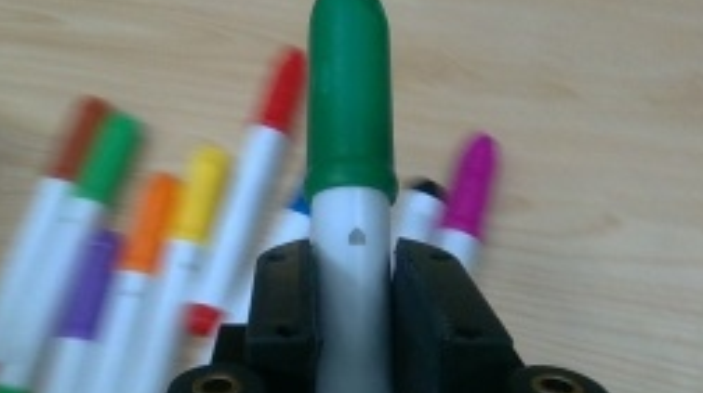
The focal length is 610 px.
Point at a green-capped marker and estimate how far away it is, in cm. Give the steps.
Position in the image: (352, 149)
Edge pixels: (311, 87), (389, 89)
Apparent size = sqrt((389 - 311)^2 + (89 - 87)^2) = 78 px
True size: about 1.5 cm
Distance = focal length * true size / apparent size = 610 * 1.5 / 78 = 11.7 cm
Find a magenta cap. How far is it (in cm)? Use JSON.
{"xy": [475, 174], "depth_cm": 23.0}
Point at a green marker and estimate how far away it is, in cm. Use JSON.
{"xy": [107, 168], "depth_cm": 25.9}
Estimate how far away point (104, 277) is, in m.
0.235
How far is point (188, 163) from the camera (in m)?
0.270
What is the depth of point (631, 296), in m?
0.216
